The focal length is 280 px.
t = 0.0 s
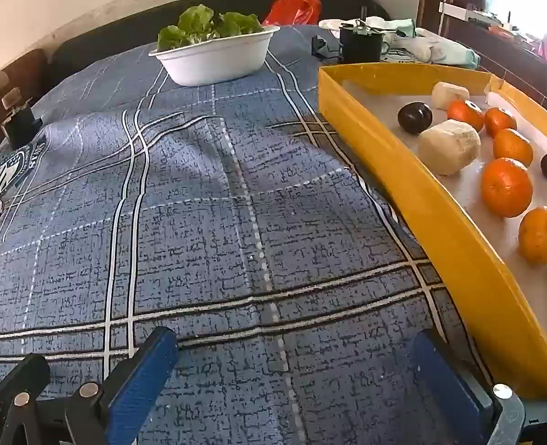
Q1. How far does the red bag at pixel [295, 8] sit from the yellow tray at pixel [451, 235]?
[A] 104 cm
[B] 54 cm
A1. A

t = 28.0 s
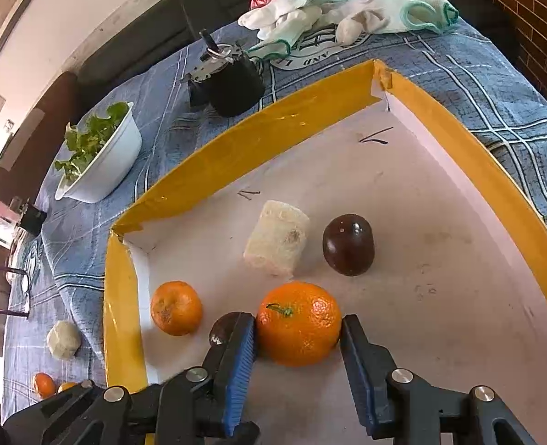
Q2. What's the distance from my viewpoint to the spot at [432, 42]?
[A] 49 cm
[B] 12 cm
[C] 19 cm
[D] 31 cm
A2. C

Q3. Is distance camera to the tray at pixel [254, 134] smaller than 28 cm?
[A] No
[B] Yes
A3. B

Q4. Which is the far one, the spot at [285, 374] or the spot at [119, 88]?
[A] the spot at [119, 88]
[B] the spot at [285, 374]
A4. A

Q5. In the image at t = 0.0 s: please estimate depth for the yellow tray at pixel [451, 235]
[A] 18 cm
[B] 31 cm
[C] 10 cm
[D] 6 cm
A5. C

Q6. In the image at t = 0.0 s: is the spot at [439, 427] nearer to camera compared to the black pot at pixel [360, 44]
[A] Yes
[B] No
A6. A

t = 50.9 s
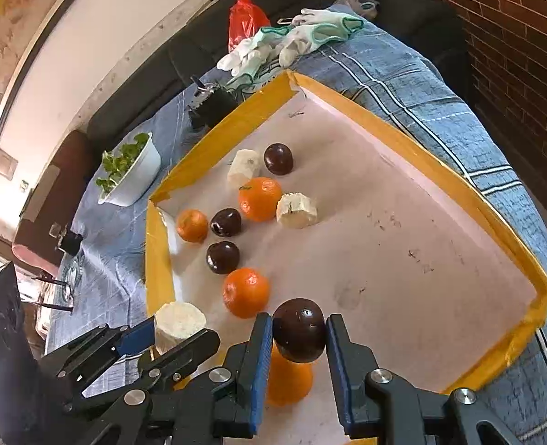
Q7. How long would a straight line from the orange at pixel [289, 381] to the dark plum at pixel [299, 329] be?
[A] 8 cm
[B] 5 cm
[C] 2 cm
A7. B

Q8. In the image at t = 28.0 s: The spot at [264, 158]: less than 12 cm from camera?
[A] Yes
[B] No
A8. B

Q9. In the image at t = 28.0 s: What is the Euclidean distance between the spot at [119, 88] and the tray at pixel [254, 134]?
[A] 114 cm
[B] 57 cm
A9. B

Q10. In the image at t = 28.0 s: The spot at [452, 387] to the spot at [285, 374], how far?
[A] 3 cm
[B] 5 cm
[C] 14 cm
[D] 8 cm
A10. D

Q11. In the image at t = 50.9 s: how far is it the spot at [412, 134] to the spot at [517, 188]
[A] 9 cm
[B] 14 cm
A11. A

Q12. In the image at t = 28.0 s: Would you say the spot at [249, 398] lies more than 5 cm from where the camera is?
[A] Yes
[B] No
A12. A

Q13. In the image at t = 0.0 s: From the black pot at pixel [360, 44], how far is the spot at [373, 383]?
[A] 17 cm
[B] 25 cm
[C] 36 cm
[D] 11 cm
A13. C

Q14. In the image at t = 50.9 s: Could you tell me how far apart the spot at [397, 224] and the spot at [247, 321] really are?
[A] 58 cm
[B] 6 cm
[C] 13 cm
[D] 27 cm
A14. C

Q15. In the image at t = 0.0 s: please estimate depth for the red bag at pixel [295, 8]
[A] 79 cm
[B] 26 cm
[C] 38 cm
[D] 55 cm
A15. A

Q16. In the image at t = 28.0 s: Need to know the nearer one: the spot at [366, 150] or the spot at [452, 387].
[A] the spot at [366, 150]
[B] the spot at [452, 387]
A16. B

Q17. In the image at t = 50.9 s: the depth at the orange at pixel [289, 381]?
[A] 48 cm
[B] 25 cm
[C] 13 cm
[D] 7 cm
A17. C

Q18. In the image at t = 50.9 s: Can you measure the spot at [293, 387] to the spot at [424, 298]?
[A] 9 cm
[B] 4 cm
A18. A

